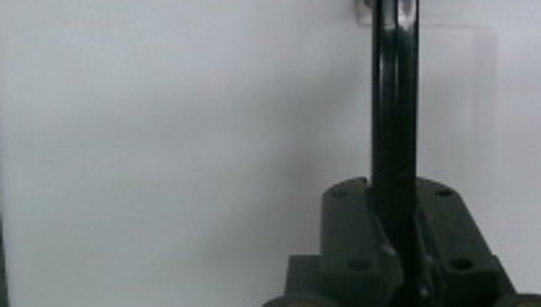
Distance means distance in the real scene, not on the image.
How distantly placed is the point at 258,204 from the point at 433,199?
0.308ft

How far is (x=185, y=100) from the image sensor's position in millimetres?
182

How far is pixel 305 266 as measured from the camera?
0.293 ft

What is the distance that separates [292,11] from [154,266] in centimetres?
9.3

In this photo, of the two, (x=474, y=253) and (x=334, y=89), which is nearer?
(x=474, y=253)

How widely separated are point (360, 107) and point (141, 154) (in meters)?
0.071

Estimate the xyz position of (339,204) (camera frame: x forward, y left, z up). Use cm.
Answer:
(10.2, -1.3, -0.9)

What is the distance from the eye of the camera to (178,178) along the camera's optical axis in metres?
0.186

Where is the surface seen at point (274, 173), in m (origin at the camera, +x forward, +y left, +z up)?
(0.184, -0.002, -0.006)

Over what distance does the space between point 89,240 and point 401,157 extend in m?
0.130

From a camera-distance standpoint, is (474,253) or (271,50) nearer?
(474,253)

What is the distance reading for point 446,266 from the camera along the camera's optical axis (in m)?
0.076

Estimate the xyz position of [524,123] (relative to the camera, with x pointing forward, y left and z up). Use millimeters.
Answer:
(178, -83, 10)

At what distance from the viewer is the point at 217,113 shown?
182 millimetres

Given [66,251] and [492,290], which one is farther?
[66,251]

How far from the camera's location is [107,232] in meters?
0.189

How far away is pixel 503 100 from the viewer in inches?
6.98

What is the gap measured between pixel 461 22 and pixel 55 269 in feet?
0.502

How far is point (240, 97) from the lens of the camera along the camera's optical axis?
182 millimetres

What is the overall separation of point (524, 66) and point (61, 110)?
0.482ft

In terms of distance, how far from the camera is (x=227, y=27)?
17.9cm
